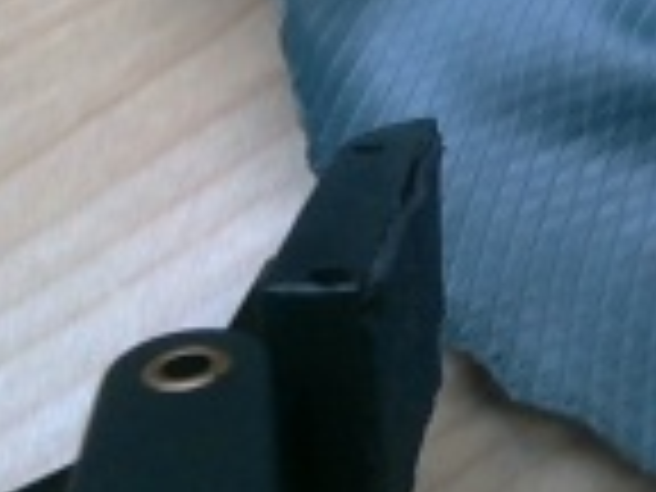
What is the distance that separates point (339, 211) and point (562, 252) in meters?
0.046

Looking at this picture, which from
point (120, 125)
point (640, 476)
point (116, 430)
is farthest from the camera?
point (120, 125)

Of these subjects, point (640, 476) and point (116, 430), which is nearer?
point (116, 430)

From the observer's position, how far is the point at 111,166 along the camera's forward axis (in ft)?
0.457

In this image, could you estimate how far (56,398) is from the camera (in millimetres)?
128

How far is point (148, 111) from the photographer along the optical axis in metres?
0.142

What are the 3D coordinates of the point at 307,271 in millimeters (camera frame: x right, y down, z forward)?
(-1, 2, 75)

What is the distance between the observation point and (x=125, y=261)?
0.436 feet

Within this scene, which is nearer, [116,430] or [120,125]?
[116,430]

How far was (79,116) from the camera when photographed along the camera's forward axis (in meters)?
0.144

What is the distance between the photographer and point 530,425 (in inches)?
4.46

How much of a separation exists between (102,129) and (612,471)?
81mm

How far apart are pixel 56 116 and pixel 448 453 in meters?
0.072

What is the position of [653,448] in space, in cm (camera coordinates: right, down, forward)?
(3.7, 2.3, 10.9)

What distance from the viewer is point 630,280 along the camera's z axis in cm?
11.7

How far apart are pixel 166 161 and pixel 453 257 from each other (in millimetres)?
41

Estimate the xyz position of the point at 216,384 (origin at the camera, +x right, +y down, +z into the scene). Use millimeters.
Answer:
(-7, 9, 70)

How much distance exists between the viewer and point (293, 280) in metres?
0.074

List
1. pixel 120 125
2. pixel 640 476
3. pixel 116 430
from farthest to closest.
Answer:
pixel 120 125, pixel 640 476, pixel 116 430

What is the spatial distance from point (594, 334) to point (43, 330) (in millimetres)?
67

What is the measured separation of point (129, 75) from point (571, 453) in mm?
80

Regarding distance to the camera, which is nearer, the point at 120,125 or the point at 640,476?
the point at 640,476

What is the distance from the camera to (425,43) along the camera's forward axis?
13.7 centimetres
